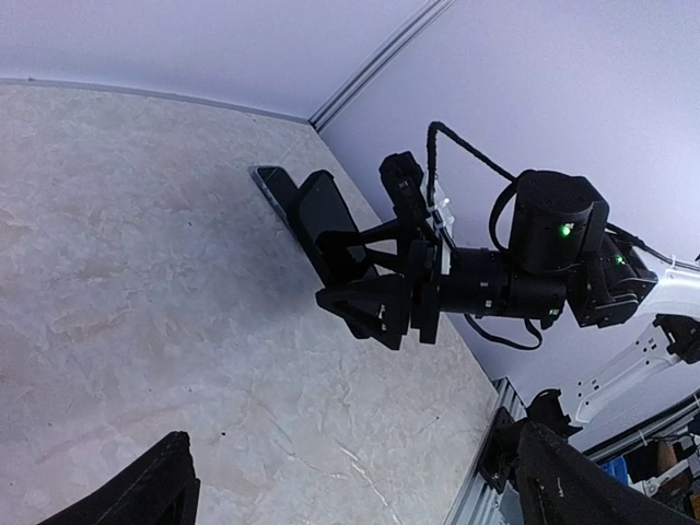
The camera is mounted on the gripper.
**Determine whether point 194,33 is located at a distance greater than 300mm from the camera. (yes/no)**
yes

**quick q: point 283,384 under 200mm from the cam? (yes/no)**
no

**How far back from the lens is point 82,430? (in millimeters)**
210

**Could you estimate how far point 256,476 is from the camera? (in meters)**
0.289

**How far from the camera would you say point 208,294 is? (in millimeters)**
371

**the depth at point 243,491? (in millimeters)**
271

